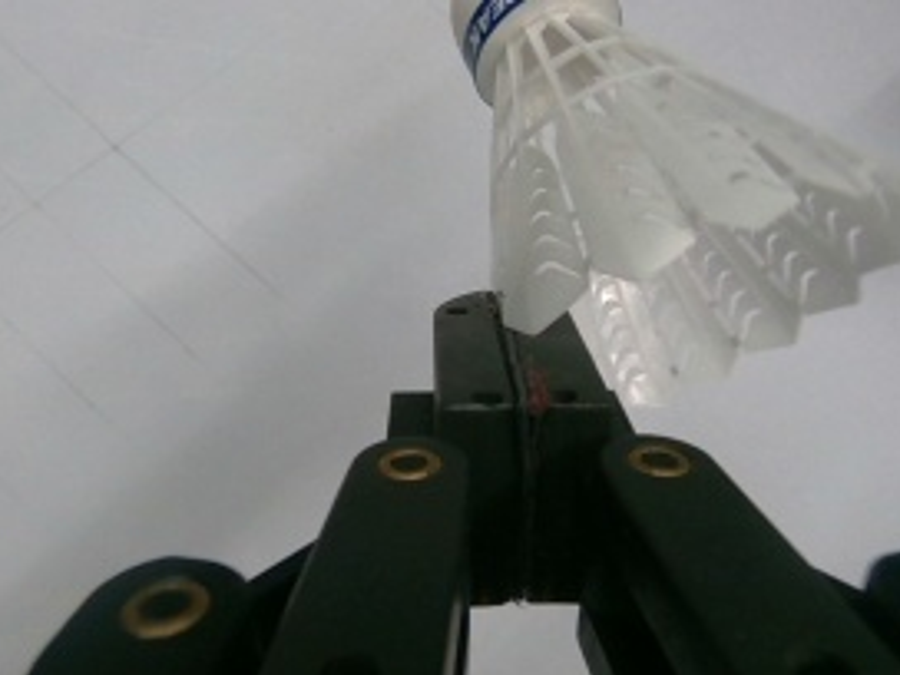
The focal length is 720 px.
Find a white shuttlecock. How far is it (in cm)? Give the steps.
Position in the image: (610, 167)
Edges: (563, 313), (709, 80)
Size in pixels = sqrt((709 - 563)^2 + (313 - 80)^2) = 275 px
True size: about 4.0 cm
Distance = focal length * true size / size in pixels = 720 * 4.0 / 275 = 10.5 cm
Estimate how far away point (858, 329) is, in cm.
25.0
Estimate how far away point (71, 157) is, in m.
0.224
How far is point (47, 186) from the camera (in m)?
0.220
